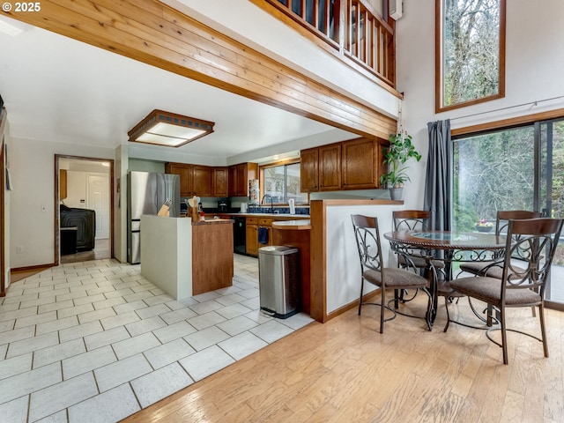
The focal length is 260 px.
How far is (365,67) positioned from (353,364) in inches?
118

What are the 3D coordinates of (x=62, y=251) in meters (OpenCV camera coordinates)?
(-4.95, 0.90, 5.92)

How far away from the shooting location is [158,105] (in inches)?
127

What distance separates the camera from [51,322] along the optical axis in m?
2.48

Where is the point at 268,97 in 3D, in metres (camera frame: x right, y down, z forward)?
(-0.11, -0.94, 2.16)

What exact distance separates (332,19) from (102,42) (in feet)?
8.17

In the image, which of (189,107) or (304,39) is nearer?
(304,39)

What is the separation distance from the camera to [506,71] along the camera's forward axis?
9.69 ft

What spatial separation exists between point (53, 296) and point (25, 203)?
2.47 meters

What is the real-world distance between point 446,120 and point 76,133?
5.61 meters

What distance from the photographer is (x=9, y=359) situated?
1.89m

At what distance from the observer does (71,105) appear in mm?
3158

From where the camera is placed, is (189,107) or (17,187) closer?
(189,107)

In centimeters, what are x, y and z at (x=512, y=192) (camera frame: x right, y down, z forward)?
(266, -22, 304)

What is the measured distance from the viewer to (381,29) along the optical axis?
12.1 ft

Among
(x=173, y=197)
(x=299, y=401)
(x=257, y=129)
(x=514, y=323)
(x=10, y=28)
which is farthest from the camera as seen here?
(x=173, y=197)

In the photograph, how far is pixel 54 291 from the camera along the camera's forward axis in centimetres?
342

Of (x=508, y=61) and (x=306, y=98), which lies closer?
(x=306, y=98)

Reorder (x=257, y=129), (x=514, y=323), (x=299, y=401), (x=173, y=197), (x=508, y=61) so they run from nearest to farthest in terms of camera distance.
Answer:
1. (x=299, y=401)
2. (x=514, y=323)
3. (x=508, y=61)
4. (x=257, y=129)
5. (x=173, y=197)

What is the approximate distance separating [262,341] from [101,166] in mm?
7999

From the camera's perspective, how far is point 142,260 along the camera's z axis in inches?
163

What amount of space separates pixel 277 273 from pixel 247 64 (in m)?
1.82

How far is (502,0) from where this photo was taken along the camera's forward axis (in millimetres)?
2963
